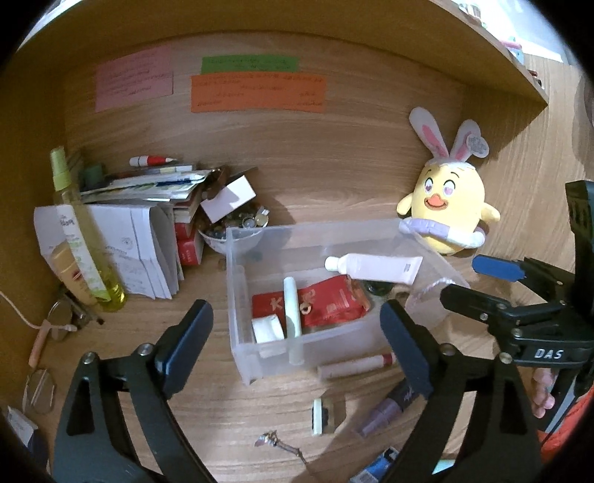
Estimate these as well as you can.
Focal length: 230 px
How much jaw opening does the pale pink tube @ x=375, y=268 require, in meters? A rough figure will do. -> 0.03 meters or so.
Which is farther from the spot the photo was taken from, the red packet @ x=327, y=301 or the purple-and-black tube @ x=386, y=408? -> The more distant is the red packet.
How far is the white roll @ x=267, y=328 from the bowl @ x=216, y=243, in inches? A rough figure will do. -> ~6 inches
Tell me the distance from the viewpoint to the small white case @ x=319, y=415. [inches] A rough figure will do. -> Looks like 6 inches.
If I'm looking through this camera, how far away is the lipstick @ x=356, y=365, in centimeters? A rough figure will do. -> 20 centimeters or so.
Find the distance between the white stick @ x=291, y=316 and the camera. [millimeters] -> It's roughly 236 millimeters from the lens.
